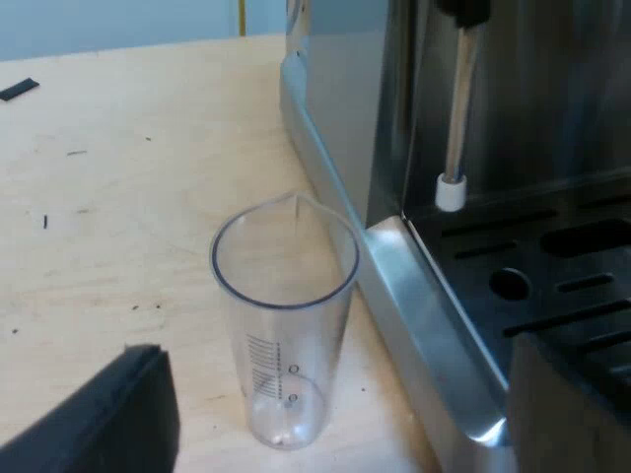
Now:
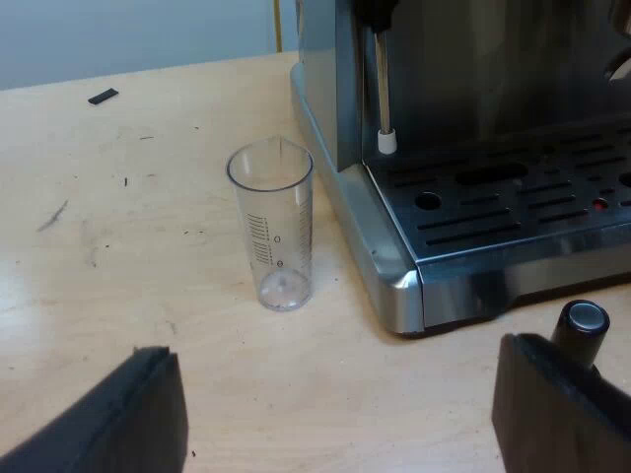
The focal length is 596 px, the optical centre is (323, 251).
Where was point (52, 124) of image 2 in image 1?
out of view
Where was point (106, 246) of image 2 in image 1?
[14, 331]
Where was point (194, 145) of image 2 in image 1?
[145, 165]
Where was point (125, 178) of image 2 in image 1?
[45, 216]
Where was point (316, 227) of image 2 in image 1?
hidden
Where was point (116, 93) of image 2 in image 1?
[36, 85]
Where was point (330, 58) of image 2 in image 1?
[368, 63]
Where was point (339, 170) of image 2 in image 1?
[368, 227]
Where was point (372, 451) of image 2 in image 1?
out of view
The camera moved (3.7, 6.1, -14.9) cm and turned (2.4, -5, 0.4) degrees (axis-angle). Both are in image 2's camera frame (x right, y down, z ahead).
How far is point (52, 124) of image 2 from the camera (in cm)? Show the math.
Match in image 1: out of view, so can't triangulate
Depth by eye ≈ 61.2 cm
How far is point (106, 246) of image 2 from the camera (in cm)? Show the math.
Match in image 1: (14, 331)
Lens distortion: small
With the camera's turn undone = (14, 331) rotated by (-2.4, 5, -0.4) degrees = (76, 355)
Disparity in y = 355 - 246 = 109 px
Pixels from centre = 355 - 251 = 104 px
Depth = (focal length · move down - pixels from centre · move ahead) / disparity = (596 · 6.1 - 104 · (-14.9)) / 109 = (3635.6 - (-1549.6)) / 109 = 5185.2 / 109 = 47.6 cm
